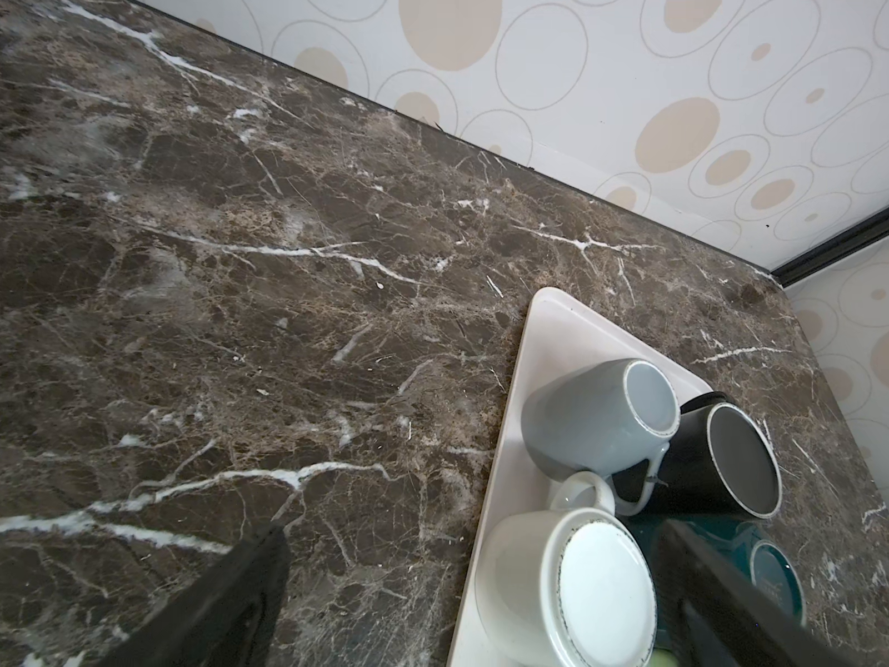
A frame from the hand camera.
With columns numbered from the right edge, is the column shift that would bring the grey mug at pixel column 600, row 422 to the centre positive or negative?
Answer: positive
If this picture were projected onto a screen, which side would the grey mug at pixel column 600, row 422 be on for the audience in front: left or right?
Answer: right
